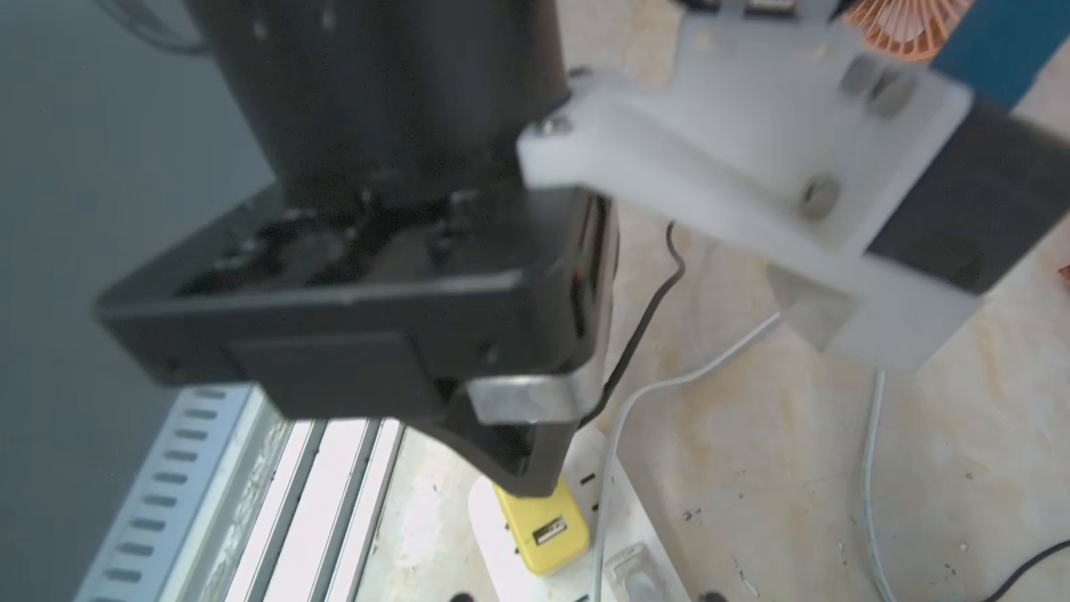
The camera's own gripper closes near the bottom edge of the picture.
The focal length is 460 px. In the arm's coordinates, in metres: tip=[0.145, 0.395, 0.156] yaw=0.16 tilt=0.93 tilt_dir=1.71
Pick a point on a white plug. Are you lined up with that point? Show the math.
White plug: at (639, 575)
Going straight down, the gripper lands at: (584, 587)
Error right in the image ~ 0.027 m
Error up in the image ~ 0.005 m
Image right, in the arm's axes = (cos(yaw), sin(yaw)) = (cos(0.16), sin(0.16)) = (0.987, 0.159)
Image up, in the arm's axes = (-sin(yaw), cos(yaw)) = (-0.159, 0.987)
Move = error right * image right + error up * image up = 0.027 * (0.987, 0.159) + 0.005 * (-0.159, 0.987) = (0.026, 0.009) m
Goal = tip + move = (0.145, 0.395) + (0.026, 0.009) = (0.171, 0.404) m
Distance to move = sqrt(0.026**2 + 0.009**2) = 0.028 m
Lined up (within 0.02 m)? 0.028 >= 0.02, so no
